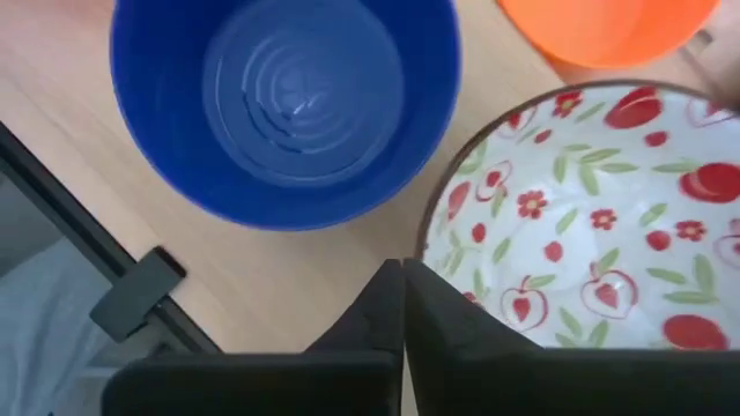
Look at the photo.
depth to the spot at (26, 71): 18 cm
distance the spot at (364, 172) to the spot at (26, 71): 17 cm
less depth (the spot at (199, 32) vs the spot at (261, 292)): The spot at (199, 32)
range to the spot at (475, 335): 6 cm
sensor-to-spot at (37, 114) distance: 22 cm
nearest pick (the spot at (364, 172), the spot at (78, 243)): The spot at (364, 172)
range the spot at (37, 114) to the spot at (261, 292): 18 cm
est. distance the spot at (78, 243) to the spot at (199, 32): 16 cm
